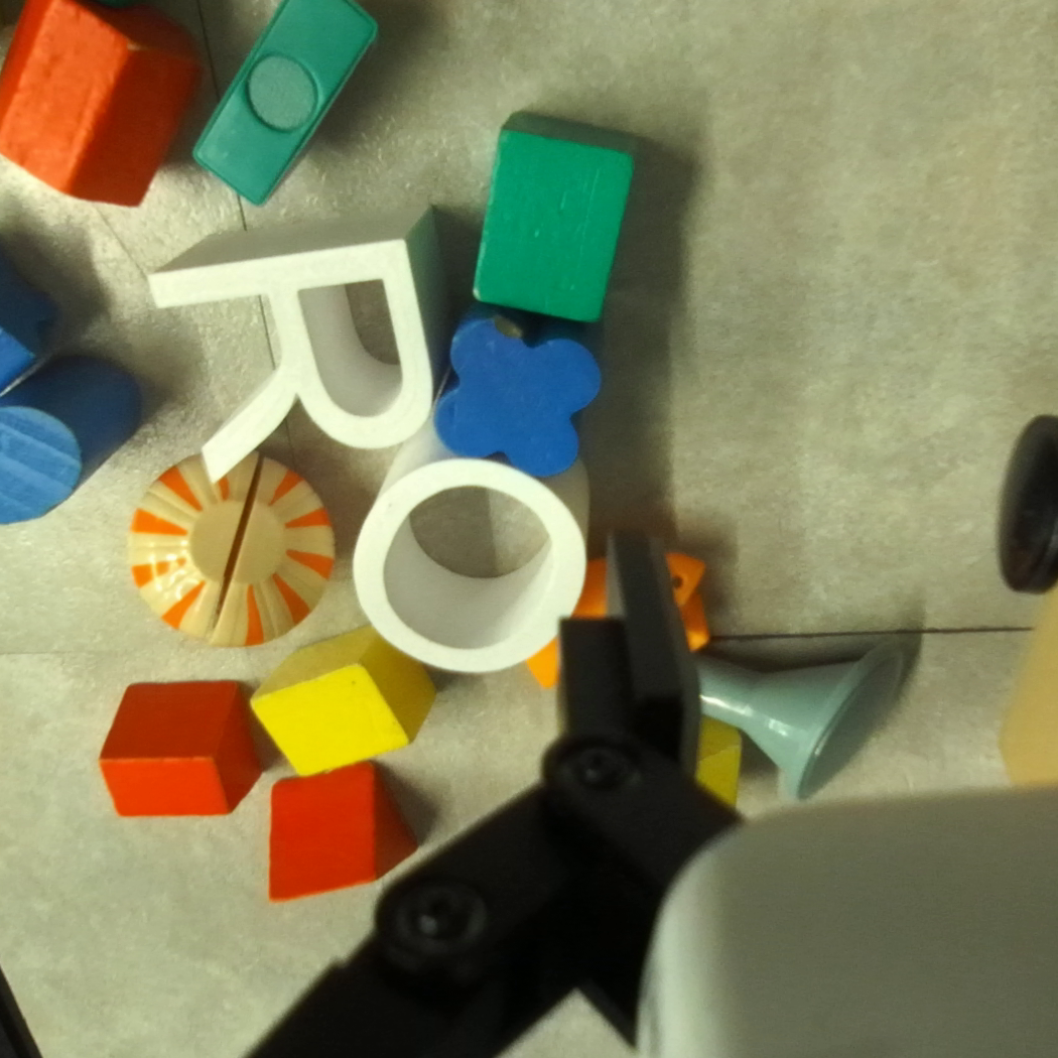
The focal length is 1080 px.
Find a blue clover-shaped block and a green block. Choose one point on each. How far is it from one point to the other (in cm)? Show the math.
Blue clover-shaped block: pixel (525, 388), depth ≈ 26.2 cm
Green block: pixel (564, 165), depth ≈ 24.3 cm
Gap in the image plane ≈ 4.8 cm
Depth gap = 26.2 - 24.3 = 1.9 cm
Distance = √(gap in the image plane² + depth gap²) = √(4.8² + 1.9²) = 5.2 cm
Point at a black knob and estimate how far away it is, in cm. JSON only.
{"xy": [1049, 509], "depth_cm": 17.7}
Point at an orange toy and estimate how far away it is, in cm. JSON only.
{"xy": [102, 63], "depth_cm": 23.8}
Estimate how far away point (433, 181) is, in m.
0.279
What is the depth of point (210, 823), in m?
0.397
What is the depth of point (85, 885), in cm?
42.0
